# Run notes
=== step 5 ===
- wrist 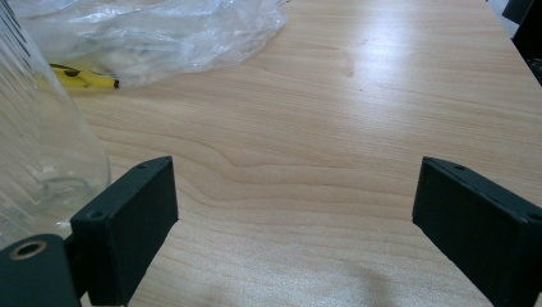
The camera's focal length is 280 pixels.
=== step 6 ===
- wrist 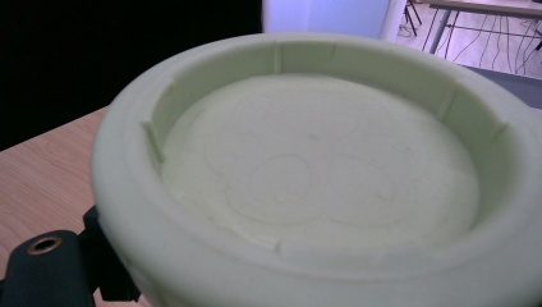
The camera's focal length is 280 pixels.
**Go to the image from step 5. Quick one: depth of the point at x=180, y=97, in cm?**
I'd estimate 21.2 centimetres.

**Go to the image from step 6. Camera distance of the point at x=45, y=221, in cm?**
Roughly 30.8 centimetres.

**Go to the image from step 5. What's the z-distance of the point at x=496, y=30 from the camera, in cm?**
Close to 26.9 centimetres.

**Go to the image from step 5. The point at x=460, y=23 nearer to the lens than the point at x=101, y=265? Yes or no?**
no

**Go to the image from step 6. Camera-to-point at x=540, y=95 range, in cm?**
134.7 centimetres or so.

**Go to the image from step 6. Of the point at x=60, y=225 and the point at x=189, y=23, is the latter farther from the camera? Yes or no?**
yes

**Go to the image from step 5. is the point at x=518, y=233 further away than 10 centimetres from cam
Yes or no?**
no

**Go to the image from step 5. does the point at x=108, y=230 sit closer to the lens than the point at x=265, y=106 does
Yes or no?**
yes

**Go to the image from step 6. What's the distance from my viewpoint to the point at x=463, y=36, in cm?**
Maybe 168.7 centimetres.

